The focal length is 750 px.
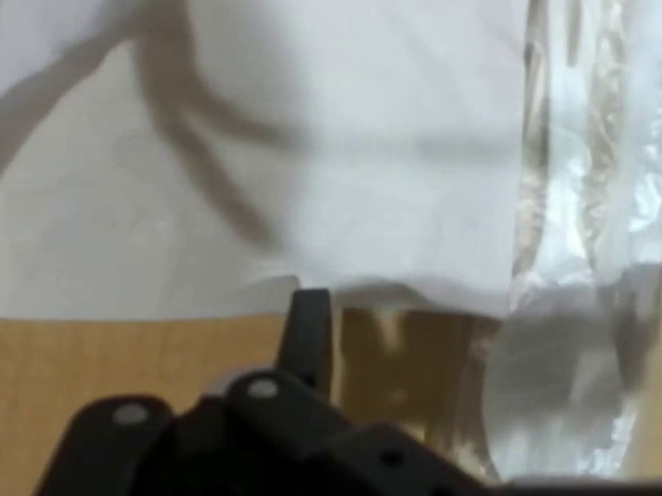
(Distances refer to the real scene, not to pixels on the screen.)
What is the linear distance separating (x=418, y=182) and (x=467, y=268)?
0.023 metres

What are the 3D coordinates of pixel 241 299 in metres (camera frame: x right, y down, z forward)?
(-0.020, 0.012, 0.173)

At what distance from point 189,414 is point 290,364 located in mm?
18

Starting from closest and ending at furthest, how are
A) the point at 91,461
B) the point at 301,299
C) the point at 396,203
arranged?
the point at 91,461 → the point at 301,299 → the point at 396,203

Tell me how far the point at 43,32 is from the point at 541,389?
0.435ft

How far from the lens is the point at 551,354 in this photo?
0.168 meters

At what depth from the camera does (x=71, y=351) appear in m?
0.174

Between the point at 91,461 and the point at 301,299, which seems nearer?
the point at 91,461

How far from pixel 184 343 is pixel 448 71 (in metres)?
0.086

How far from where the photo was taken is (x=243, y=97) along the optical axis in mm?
164

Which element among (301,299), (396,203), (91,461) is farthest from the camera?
(396,203)

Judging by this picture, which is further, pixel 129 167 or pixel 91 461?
pixel 129 167

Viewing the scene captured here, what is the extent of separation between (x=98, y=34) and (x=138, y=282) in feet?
0.175

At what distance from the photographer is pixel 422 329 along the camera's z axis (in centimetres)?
17.7

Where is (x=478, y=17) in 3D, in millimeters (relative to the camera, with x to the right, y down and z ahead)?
(33, -51, 163)

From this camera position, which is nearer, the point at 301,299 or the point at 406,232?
the point at 301,299

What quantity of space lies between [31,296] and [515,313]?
0.107 meters

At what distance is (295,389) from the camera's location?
0.116 m

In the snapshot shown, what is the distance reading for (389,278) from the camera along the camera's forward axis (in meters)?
0.173

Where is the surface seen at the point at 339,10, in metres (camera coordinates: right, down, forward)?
(0.002, -0.051, 0.162)

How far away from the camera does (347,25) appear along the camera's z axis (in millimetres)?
162

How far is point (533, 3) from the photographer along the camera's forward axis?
163mm

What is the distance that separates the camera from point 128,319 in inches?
6.76
